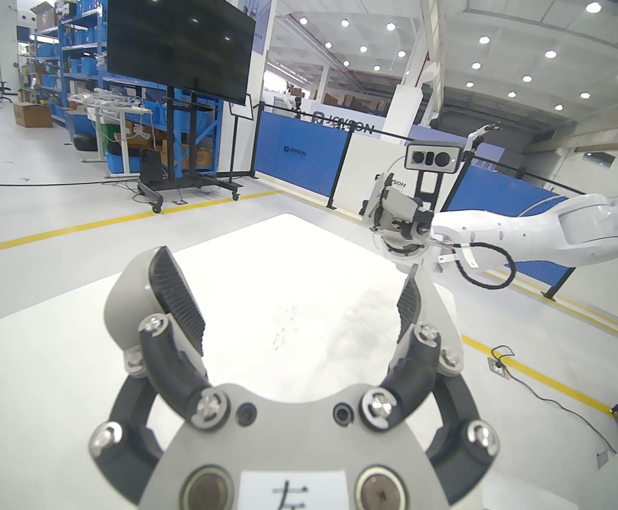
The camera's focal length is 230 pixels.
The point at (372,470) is 22.8 cm above the table.
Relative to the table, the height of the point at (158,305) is 21.9 cm.
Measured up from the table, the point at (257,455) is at 22.2 cm.
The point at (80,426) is 0.0 cm above the table.
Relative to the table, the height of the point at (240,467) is 22.1 cm.
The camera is 28.6 cm above the table.
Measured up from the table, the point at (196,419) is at 22.0 cm.
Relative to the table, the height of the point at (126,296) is 22.0 cm.
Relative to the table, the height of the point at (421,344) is 23.1 cm.
